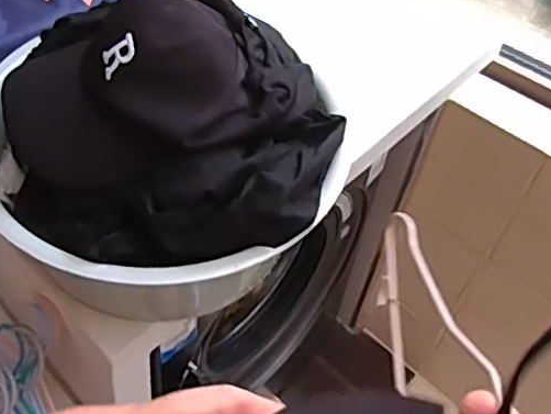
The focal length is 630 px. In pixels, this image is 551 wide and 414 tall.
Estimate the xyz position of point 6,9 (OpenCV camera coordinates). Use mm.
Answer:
(-374, -273, 800)

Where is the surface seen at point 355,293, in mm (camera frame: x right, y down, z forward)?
(192, 208, 1686)

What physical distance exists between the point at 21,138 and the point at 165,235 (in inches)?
7.38

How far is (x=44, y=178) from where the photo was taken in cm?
57.4

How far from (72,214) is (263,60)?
225 mm

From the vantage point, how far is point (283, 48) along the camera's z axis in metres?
0.630

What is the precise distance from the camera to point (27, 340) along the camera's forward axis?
691 millimetres

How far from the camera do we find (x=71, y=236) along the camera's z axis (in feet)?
1.733

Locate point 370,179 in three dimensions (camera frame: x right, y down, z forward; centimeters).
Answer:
(17.4, -5.8, 122.6)

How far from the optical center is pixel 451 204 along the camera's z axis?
1275 mm

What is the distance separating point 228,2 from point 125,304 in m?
0.384

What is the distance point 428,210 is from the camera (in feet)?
4.283

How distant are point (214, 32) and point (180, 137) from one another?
0.323 feet

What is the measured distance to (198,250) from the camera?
1.718 ft

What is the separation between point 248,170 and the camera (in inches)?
20.52

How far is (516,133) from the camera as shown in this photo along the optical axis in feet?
3.709

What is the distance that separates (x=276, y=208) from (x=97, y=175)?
0.169 meters

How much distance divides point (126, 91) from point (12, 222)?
0.160 metres
